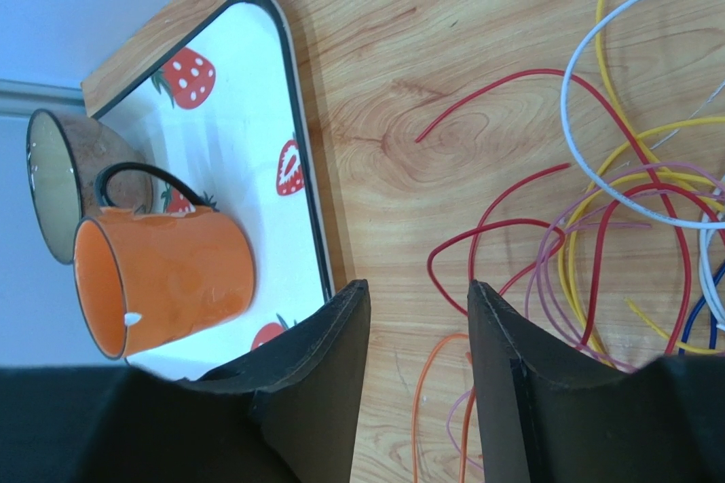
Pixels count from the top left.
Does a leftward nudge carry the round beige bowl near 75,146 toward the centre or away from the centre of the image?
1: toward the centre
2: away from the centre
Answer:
2
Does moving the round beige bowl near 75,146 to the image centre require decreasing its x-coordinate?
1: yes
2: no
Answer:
2
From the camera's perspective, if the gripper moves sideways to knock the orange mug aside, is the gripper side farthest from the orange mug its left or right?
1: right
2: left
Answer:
1
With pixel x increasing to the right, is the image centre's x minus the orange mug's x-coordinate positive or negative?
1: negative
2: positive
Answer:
2
